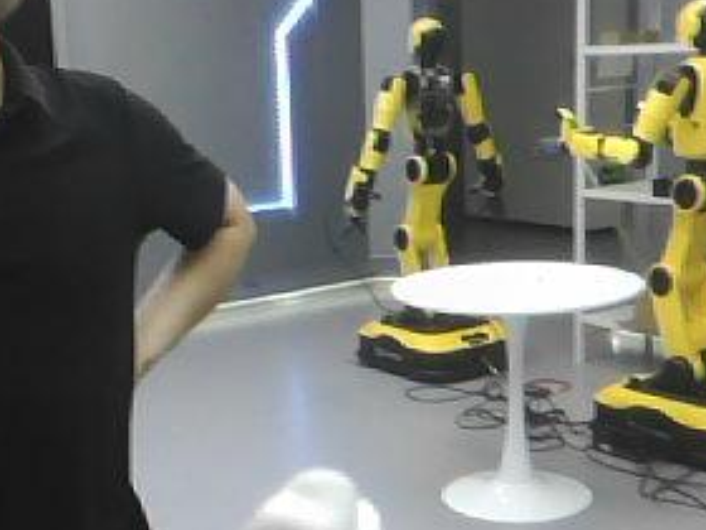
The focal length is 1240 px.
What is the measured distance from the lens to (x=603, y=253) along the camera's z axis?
5.217 metres

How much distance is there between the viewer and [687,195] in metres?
3.939

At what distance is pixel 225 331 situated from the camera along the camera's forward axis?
5.577m

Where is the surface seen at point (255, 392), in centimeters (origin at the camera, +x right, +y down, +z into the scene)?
(-37.7, 49.5, 480.1)

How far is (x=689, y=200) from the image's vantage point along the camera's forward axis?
393.0cm

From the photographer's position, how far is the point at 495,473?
12.639ft

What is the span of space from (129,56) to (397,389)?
6.101 ft

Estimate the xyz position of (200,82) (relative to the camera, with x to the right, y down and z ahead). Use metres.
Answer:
(-0.670, -0.801, 5.497)

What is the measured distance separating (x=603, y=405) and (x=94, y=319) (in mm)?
3288

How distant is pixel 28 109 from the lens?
96.0 cm

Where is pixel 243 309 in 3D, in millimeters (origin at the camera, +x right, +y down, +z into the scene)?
(-502, 202, 5671)

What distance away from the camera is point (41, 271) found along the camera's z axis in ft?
3.138

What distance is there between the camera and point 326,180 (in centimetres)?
583.0

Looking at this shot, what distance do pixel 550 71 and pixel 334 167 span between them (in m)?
1.097

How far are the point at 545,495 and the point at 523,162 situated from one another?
7.417ft

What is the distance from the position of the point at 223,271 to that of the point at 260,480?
110.75 inches

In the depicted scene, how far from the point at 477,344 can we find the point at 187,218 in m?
3.676

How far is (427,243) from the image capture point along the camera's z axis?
4711mm
